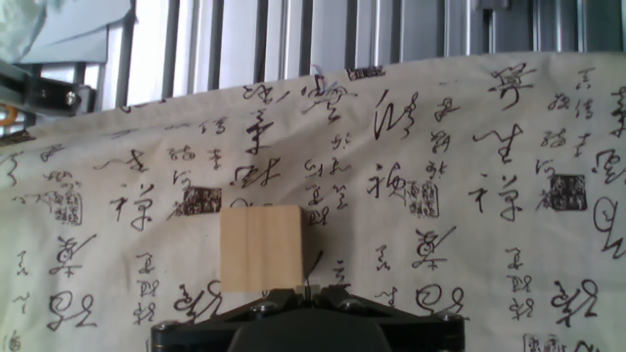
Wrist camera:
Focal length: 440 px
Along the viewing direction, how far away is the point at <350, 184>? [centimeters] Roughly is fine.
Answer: The depth is 37 cm.
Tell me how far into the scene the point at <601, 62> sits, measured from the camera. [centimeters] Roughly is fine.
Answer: Depth: 37 cm.
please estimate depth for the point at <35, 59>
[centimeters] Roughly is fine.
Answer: The camera is 39 cm from the point at <35, 59>.
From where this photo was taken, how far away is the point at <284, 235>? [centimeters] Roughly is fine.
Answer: Roughly 31 cm from the viewpoint.
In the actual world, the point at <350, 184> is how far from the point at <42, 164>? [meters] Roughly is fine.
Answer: Roughly 0.24 m in a straight line.
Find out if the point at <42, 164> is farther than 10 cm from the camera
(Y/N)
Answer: Y
